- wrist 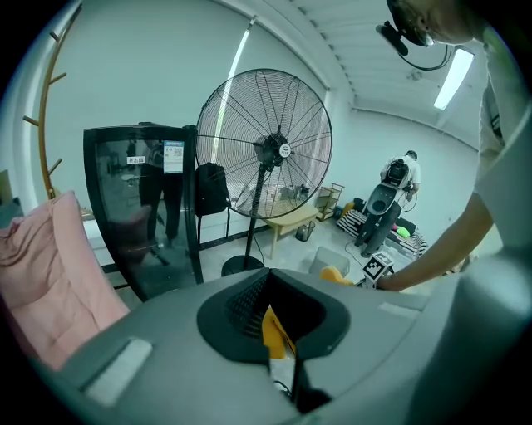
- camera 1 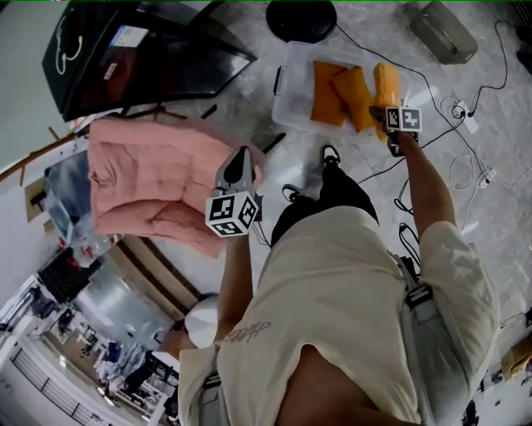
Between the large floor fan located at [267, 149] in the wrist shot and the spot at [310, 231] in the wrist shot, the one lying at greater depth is the spot at [310, 231] in the wrist shot.
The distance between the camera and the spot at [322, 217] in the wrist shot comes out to 242.5 centimetres.
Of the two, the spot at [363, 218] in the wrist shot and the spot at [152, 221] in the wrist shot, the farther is the spot at [363, 218] in the wrist shot.
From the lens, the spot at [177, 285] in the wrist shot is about 55.3 centimetres away.
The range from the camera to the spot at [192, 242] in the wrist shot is 52.1 centimetres.
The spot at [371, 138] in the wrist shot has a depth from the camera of 202.6 centimetres.
